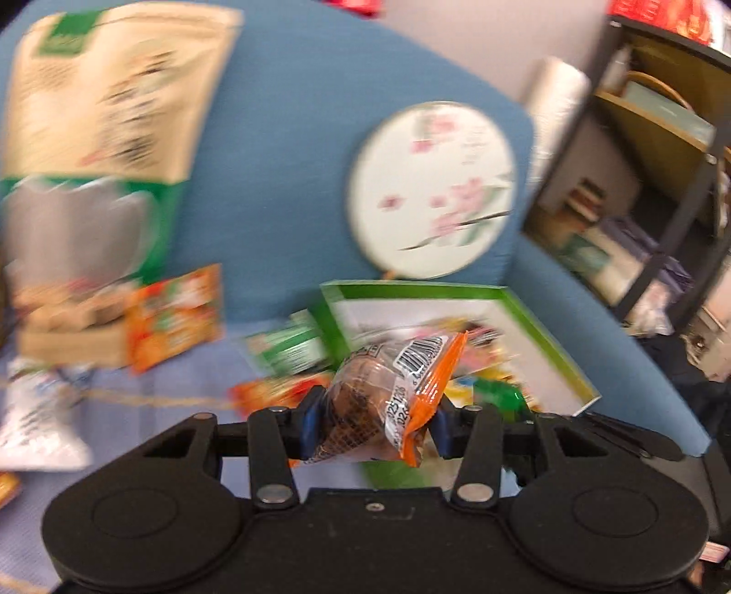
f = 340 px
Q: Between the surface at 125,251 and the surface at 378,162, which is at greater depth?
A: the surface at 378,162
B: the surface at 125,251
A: A
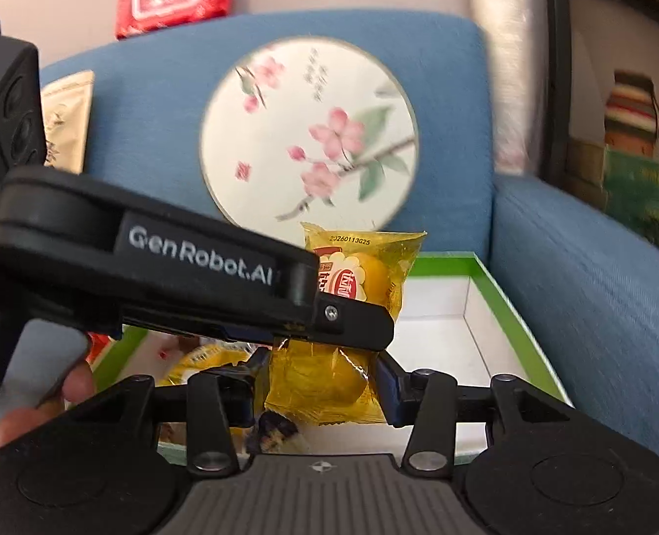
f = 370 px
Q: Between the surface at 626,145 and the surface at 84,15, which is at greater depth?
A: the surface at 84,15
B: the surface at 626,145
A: A
